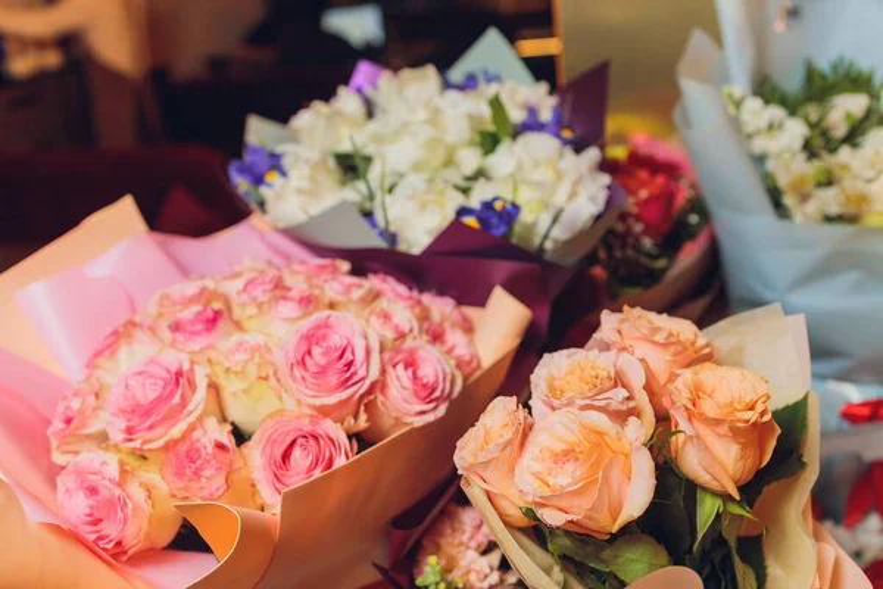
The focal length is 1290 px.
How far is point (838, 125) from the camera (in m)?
1.302
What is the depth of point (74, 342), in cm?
95.2
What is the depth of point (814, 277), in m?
1.140
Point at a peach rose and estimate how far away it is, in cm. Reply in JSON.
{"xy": [586, 471], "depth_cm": 74.0}
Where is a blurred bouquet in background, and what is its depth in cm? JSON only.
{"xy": [649, 214], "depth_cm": 127.5}
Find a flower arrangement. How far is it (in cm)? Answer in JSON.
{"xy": [249, 395], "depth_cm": 87.9}
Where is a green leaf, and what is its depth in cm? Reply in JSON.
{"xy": [782, 451], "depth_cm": 84.6}
